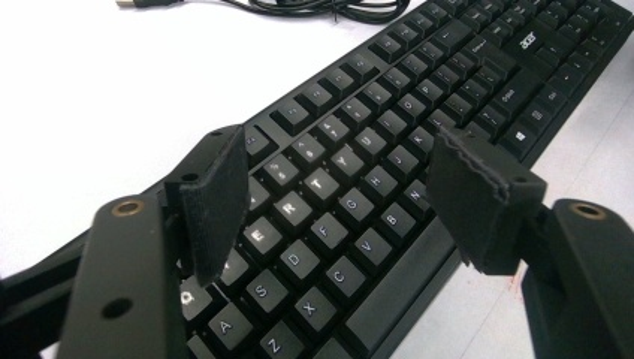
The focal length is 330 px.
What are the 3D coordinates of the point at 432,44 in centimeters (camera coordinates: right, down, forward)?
(7.9, -9.3, 22.1)

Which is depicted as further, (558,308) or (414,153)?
(414,153)

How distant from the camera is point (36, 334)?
0.062m

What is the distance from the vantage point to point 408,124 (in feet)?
0.611

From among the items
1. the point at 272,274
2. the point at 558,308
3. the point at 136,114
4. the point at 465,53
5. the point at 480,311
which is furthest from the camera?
the point at 465,53

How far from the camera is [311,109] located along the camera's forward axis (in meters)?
0.182

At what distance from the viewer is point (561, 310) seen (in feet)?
0.200

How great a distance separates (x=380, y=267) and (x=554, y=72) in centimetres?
19.7

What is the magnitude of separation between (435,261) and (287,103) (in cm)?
11.1

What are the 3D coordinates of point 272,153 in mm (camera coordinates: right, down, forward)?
(-23, -14, 169)

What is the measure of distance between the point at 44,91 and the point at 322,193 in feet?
0.578

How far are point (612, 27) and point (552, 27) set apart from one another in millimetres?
52

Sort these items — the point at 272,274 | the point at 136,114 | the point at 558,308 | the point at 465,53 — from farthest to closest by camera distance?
the point at 465,53
the point at 136,114
the point at 272,274
the point at 558,308

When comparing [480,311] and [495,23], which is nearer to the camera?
[480,311]

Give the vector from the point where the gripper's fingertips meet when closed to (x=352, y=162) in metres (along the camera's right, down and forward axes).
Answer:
(0.013, -0.004, 0.059)

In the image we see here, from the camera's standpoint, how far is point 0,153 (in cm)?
16.8

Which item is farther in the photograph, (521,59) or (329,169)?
(521,59)

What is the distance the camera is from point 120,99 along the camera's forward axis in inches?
7.59

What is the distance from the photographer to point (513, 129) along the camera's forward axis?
0.627 ft

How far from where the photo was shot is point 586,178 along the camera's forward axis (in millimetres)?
205

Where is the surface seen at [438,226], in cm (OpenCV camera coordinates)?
(5.9, 2.3, 15.8)

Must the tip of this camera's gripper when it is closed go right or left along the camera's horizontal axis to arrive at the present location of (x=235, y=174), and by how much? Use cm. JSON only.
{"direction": "left", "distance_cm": 3.0}

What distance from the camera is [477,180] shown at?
0.276ft

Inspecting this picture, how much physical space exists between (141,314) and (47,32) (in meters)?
0.249

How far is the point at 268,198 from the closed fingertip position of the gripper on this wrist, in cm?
5.4

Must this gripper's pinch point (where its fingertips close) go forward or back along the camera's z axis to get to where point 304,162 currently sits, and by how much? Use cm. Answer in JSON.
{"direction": "forward", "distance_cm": 5.6}

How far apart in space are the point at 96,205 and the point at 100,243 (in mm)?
117
